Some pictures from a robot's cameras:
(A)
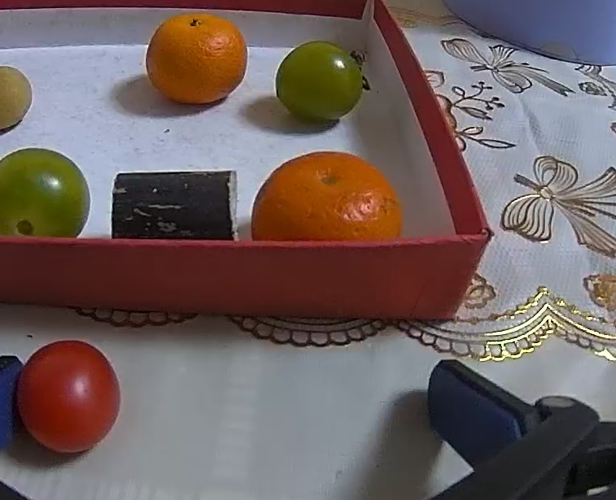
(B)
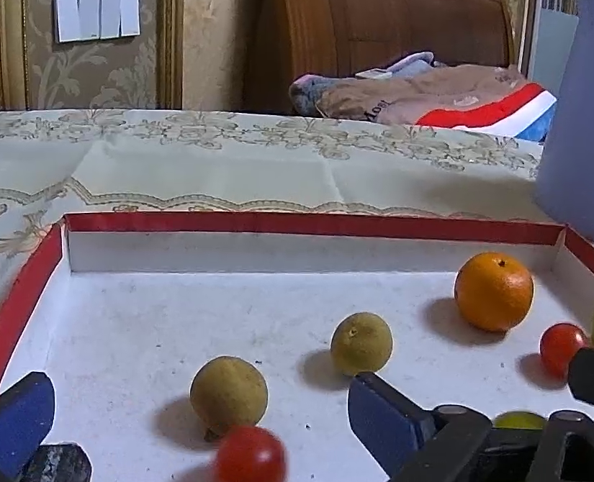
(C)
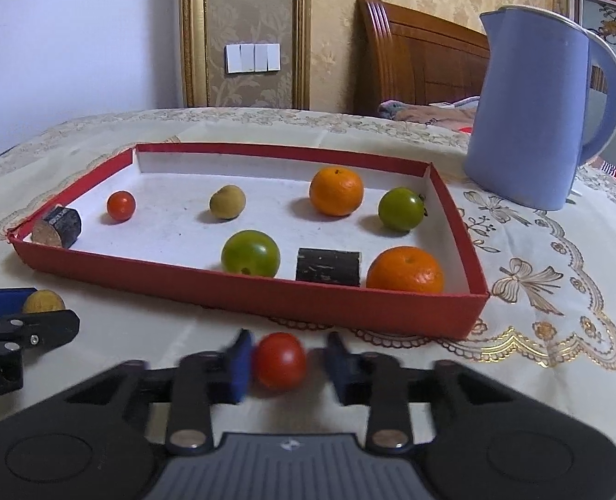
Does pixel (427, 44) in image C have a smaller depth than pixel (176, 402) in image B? No.
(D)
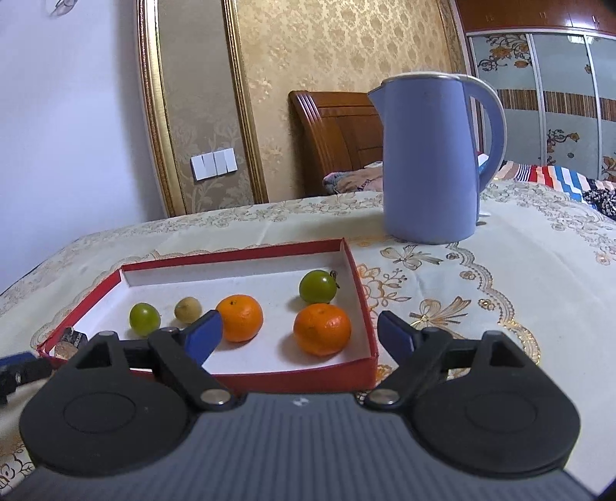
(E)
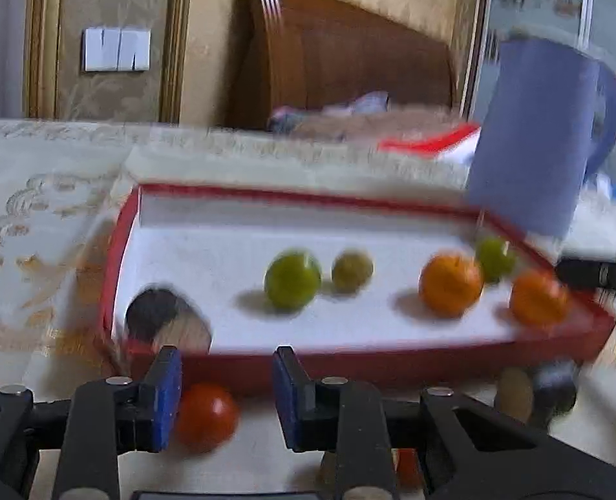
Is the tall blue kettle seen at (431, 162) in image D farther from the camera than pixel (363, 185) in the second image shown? No.
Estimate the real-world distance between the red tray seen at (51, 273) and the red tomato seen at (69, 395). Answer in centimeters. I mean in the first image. 4.6 cm.
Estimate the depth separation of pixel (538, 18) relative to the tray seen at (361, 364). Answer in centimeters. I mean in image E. 290.5 cm.
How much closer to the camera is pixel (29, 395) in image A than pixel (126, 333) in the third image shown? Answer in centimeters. 5.3 cm.
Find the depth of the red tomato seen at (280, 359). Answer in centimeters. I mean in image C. 12.5 cm.
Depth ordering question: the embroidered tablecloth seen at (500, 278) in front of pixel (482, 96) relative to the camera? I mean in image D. Yes.
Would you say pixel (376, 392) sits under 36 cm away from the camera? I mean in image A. Yes.
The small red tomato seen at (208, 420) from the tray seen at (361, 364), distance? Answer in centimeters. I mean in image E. 7.4 cm.
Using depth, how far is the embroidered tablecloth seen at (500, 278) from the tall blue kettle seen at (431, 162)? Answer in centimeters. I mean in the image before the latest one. 16.9 cm.
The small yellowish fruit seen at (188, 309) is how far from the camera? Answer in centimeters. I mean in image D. 26.9 cm.
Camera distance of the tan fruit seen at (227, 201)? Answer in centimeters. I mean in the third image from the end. 25.9 cm.
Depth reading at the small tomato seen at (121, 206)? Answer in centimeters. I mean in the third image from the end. 25.6 cm.
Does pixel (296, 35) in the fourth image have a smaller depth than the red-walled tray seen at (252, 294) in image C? No.
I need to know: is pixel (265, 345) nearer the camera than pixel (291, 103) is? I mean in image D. Yes.
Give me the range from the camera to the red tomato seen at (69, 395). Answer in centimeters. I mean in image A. 11.6 cm.
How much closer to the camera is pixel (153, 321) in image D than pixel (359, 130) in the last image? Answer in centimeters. 105.8 cm.
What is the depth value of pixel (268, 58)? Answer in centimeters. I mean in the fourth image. 108.6 cm.
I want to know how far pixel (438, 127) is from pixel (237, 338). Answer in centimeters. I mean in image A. 10.0 cm.
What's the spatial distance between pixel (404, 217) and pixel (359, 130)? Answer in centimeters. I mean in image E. 94.9 cm.
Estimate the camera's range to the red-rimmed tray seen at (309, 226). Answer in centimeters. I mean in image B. 29.4 cm.
